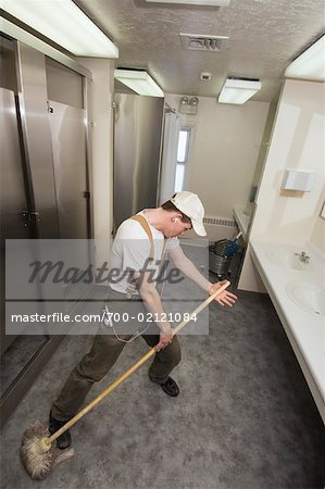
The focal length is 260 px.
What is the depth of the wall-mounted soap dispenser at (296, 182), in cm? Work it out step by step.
Opposite edges: (282, 180), (314, 180)
True size ≈ 29.5 cm
Size in the image = 314 - 282 = 32 px
Depth = focal length × true size / size in the image = 260 × 29.5 / 32 = 239.7 cm
